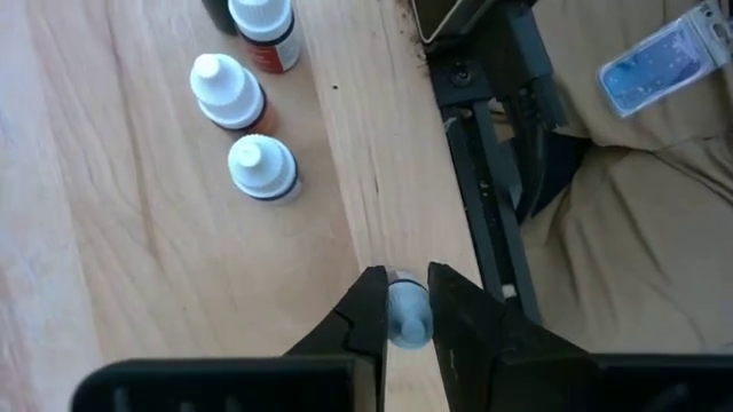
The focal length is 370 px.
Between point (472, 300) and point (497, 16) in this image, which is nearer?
point (472, 300)

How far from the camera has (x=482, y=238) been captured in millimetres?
147

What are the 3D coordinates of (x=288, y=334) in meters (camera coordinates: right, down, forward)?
(-0.030, 0.046, 0.135)

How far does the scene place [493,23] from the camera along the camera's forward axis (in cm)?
11.2

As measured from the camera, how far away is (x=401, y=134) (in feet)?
0.47

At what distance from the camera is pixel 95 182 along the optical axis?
130 mm

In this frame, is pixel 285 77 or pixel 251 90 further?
pixel 285 77

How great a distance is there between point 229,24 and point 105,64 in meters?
0.05

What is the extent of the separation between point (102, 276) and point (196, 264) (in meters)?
0.03

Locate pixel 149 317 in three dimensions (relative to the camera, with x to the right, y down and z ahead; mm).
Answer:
(-78, 38, 130)

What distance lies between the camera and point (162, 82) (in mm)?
134

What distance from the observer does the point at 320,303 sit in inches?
5.39

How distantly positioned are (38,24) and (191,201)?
82mm

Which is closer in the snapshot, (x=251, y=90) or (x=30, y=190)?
(x=251, y=90)

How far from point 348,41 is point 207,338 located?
12.2 centimetres

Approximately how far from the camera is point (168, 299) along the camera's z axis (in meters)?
0.13

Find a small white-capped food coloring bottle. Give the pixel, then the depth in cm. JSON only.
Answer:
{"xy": [406, 314], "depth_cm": 9.3}

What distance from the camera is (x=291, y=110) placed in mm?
138
